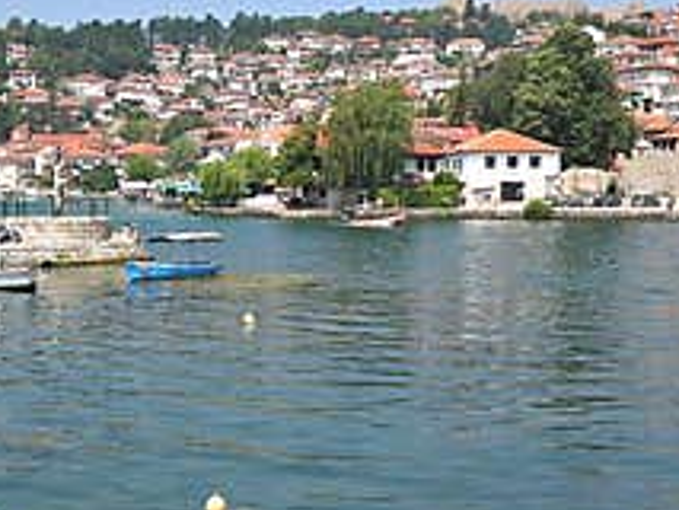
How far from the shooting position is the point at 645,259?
70470mm

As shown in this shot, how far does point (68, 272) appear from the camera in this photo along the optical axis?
210 ft

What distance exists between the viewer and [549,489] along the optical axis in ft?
66.7

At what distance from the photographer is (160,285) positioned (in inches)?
2243

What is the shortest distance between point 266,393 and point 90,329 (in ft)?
41.7

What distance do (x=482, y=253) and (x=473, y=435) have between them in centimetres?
5152

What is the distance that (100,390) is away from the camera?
29.9 m

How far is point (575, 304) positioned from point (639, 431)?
23.6 metres

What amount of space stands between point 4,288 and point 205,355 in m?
17.8

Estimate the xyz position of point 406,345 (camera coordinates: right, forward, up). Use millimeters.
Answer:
(1383, 36932, -1862)

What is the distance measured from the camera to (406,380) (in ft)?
101

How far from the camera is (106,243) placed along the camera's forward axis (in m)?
71.6

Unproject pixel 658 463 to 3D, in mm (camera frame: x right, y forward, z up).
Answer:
(3913, 21968, -2559)

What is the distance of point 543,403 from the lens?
2771cm

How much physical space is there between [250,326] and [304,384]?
36.3 ft

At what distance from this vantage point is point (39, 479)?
841 inches

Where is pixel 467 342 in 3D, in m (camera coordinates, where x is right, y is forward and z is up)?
(2.66, 37.41, -1.82)

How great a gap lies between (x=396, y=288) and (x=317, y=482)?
3364 cm
